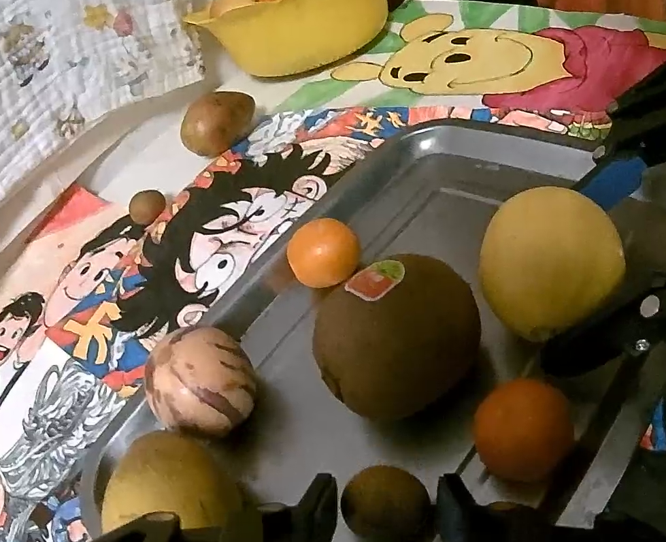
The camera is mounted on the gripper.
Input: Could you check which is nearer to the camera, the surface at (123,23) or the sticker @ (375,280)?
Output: the sticker @ (375,280)
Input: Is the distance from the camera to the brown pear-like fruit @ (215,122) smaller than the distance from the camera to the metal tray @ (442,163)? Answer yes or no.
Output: no
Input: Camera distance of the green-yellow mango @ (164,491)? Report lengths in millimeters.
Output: 148 mm
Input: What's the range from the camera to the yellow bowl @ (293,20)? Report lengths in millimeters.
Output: 422 mm
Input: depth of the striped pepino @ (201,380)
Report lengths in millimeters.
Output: 192 mm
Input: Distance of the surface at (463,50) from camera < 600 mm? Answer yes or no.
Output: yes
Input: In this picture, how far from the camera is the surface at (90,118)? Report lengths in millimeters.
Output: 431 mm
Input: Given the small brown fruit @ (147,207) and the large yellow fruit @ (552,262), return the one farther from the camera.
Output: the small brown fruit
